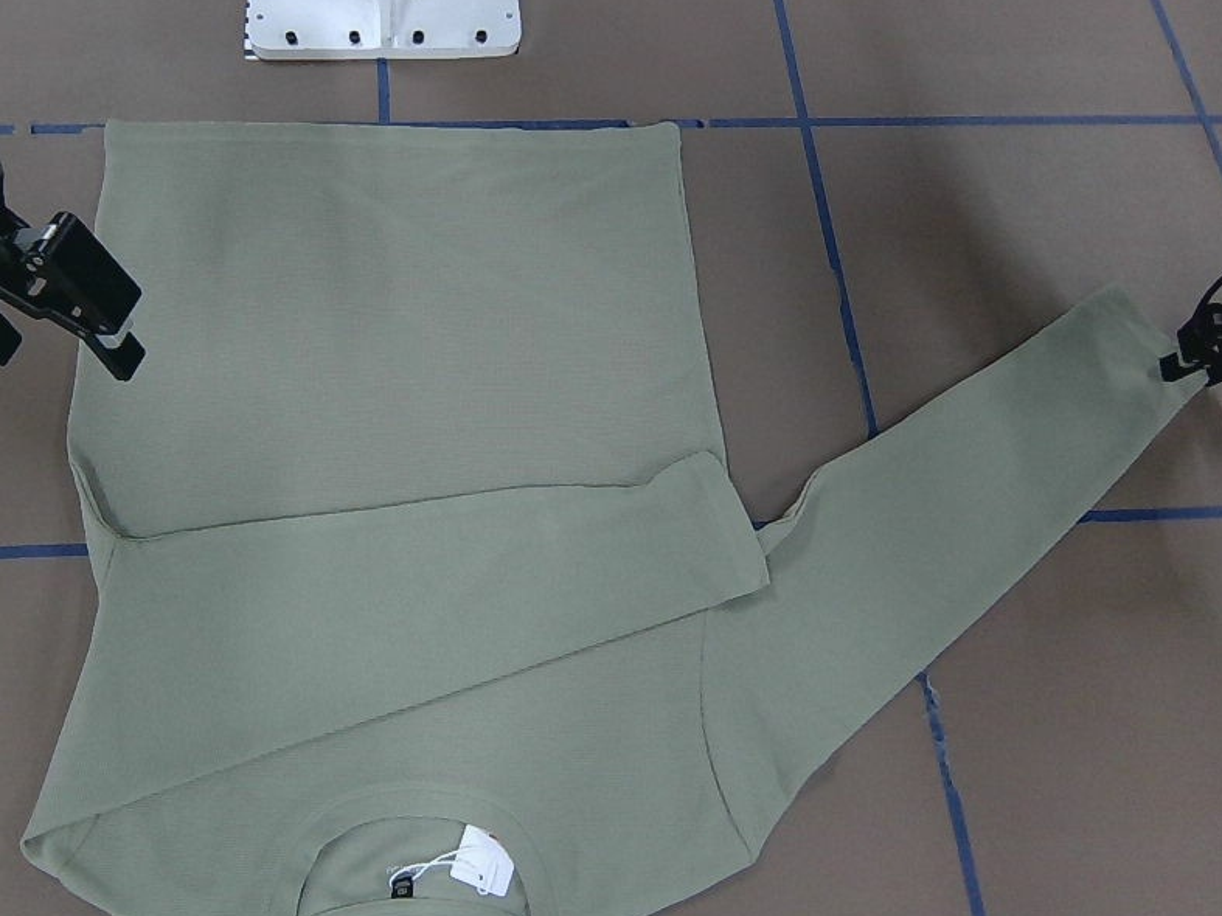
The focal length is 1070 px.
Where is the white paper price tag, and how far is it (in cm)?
(482, 862), 73.8 cm
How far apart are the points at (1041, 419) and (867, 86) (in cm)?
37.1
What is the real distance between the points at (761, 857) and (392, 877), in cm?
25.8
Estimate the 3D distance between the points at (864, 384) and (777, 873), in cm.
40.1
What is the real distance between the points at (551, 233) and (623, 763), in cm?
45.2
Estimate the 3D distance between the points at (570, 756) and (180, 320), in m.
0.47
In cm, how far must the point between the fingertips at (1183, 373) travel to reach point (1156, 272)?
10.6
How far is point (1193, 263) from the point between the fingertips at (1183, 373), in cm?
12.4
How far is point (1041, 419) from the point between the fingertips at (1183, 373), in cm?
14.3
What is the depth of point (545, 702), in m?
0.79
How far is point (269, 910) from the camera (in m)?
0.72
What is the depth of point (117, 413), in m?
0.86
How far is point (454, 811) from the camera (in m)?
0.75
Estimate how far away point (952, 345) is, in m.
0.93
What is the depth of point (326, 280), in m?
0.93
